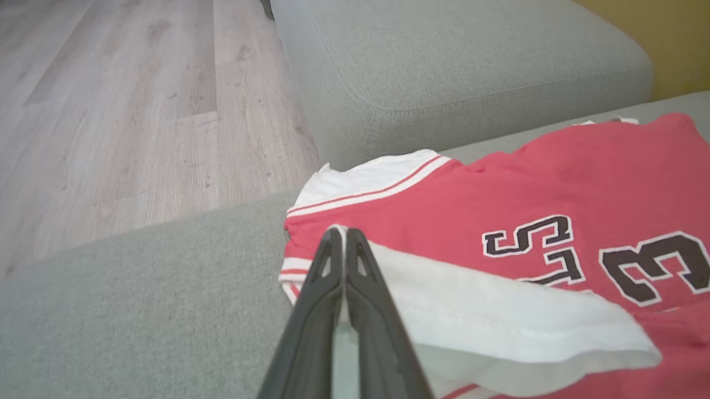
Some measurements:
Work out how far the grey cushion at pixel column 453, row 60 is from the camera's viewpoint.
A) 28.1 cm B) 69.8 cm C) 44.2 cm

C) 44.2 cm

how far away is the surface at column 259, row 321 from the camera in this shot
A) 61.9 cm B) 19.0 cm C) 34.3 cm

B) 19.0 cm

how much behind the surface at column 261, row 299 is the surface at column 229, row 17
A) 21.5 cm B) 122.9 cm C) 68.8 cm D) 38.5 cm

B) 122.9 cm

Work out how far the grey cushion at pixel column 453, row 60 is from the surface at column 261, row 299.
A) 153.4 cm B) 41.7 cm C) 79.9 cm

B) 41.7 cm

